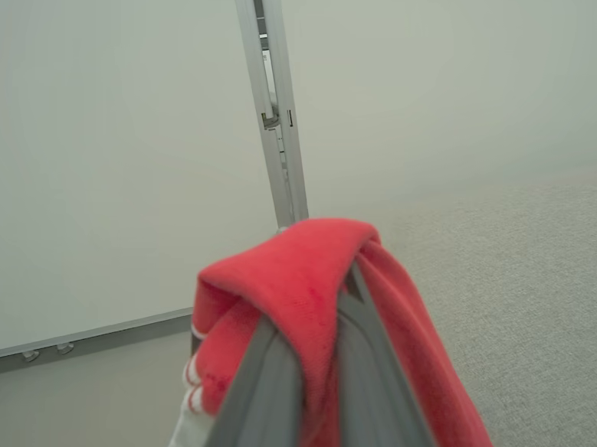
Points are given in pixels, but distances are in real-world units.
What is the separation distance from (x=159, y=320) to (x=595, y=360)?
33.81 inches

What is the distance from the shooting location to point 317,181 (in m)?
0.854

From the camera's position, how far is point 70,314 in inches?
34.27

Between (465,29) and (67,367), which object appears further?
(67,367)

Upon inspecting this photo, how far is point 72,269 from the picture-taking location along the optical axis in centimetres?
83.0

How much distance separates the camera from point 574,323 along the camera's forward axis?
31.7cm

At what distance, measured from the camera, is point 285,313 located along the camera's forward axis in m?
0.076

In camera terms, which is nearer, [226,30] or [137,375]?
[226,30]

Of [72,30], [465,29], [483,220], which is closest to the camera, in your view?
[483,220]

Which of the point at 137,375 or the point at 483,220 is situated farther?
the point at 137,375

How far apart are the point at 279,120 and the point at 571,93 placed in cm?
71.4

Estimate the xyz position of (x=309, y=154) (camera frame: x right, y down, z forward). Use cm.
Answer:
(2.4, -15.2, 82.6)

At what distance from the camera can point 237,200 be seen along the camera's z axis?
83.9cm

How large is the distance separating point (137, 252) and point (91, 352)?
31.2cm

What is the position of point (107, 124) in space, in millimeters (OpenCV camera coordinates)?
(-374, -194, 734)

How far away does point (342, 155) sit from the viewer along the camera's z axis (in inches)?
33.08

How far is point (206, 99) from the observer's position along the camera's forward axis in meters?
0.750

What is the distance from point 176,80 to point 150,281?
45.1cm

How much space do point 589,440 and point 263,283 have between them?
0.283 meters

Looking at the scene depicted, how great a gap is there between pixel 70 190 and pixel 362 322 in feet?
2.770

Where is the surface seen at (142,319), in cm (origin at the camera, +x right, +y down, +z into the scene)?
(-37.3, 23.1, 90.9)

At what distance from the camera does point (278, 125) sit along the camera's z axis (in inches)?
31.41

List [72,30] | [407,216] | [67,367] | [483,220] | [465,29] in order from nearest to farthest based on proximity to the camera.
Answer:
[483,220]
[407,216]
[72,30]
[465,29]
[67,367]
